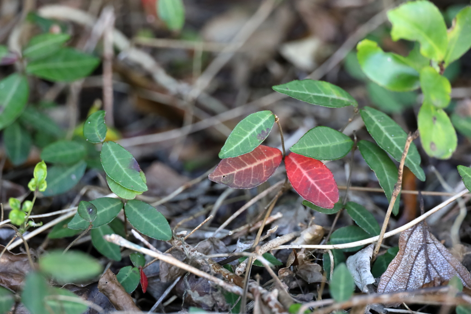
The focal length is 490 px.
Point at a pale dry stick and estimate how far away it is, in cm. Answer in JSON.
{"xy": [173, 262], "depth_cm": 22.9}
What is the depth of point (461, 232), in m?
0.29
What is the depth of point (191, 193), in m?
0.34
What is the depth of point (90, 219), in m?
0.24
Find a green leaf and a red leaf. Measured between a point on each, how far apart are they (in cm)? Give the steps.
Green leaf: pixel (316, 93), depth ~ 25.7 cm
Red leaf: pixel (247, 168), depth ~ 25.0 cm
Gap across the image ~ 5.4 cm
Depth gap = 25.7 - 25.0 = 0.7 cm
Distance = sqrt(gap across the image**2 + depth gap**2) = sqrt(5.4**2 + 0.7**2) = 5.4 cm
